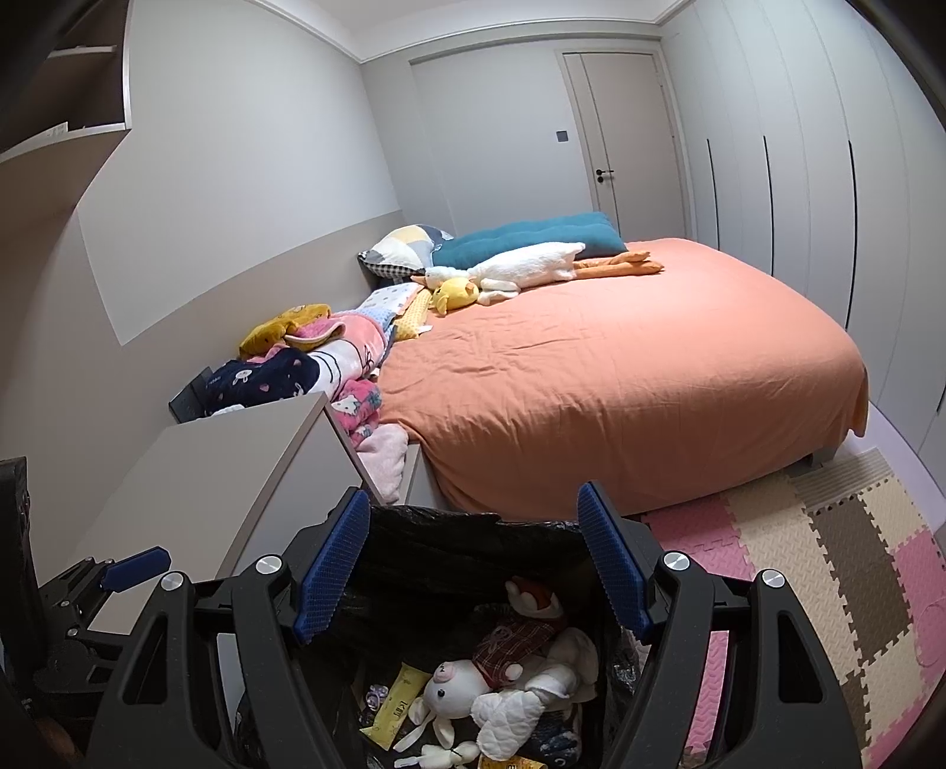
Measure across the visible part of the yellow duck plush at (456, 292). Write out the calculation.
Physical size ≈ 21.4 cm
Opposite edges: (431, 302), (477, 285)
Size in the image = √((477 − 431)² + (302 − 285)²) = 49 px
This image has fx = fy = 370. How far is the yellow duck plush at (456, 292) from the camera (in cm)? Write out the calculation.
Depth = focal length × physical size ÷ size in the image = 370 × 21.4 ÷ 49 = 161.6 cm
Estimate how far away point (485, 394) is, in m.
0.954
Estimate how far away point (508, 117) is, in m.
2.230
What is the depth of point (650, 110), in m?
2.031
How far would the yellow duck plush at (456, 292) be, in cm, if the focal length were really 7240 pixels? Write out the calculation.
Depth = focal length × physical size ÷ size in the image = 7240 × 21.4 ÷ 49 = 3162.0 cm
